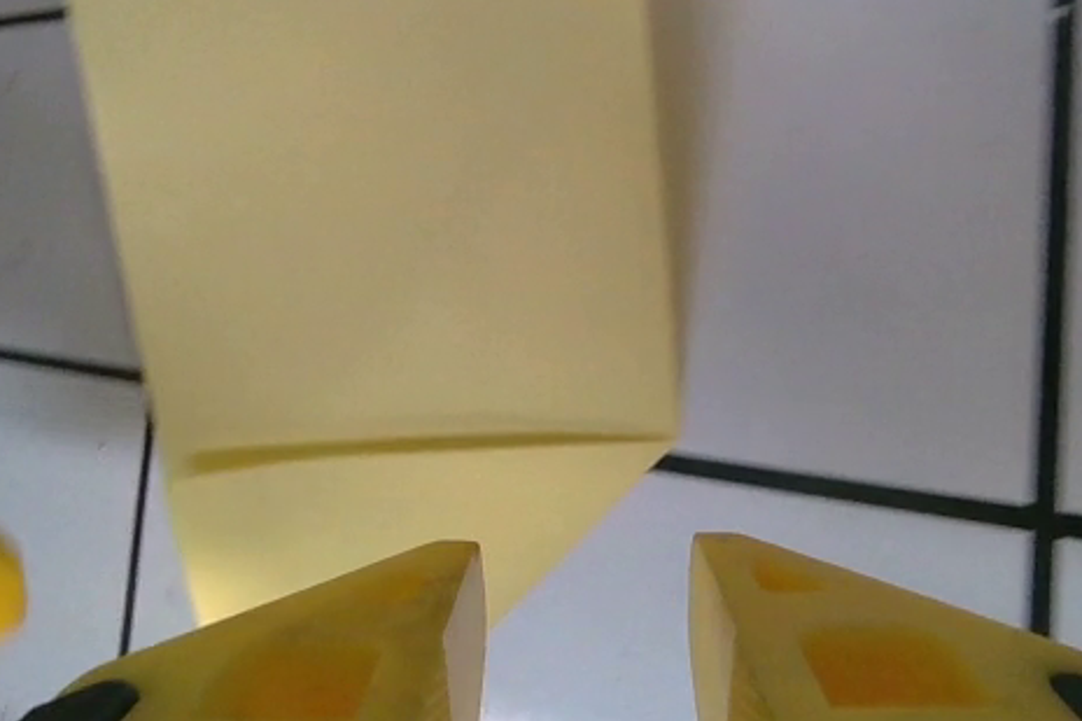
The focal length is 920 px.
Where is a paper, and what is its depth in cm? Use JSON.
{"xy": [378, 143], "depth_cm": 16.6}
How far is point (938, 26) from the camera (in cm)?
15.1
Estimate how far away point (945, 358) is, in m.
0.15
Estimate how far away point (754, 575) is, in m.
0.08
